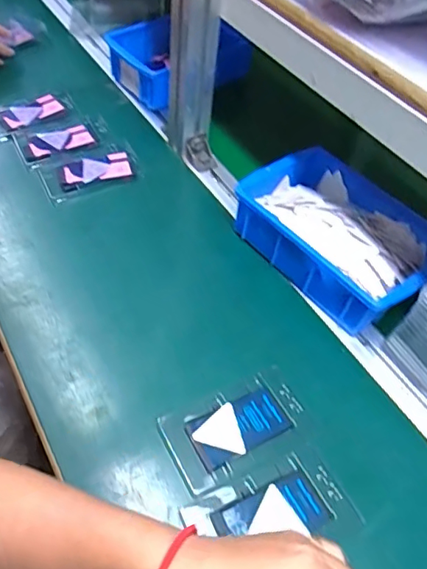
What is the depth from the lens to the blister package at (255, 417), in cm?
45.2
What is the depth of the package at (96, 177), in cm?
66.2
